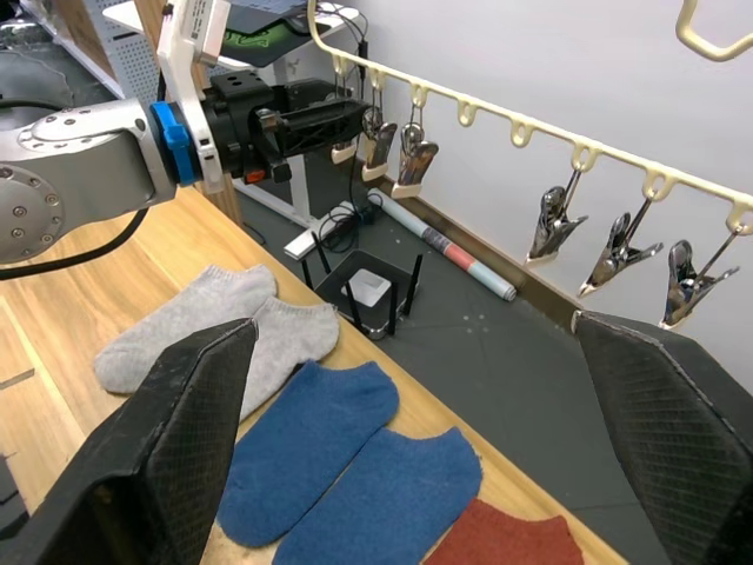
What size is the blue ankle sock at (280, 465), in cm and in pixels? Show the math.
Physical size ≈ 16.5 cm
Edges: (223, 529), (373, 363)
Size in the image = √((373 − 223)² + (529 − 363)²) = 224 px
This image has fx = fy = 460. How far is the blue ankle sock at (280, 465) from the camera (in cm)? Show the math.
Depth = focal length × physical size / size in the image = 460 × 16.5 / 224 = 33.9 cm
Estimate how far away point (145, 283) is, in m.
0.484
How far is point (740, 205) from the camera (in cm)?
18.5
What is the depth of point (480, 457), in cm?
35.6
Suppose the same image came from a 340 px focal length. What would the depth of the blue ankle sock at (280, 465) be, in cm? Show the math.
Depth = focal length × physical size / size in the image = 340 × 16.5 / 224 = 25.0 cm
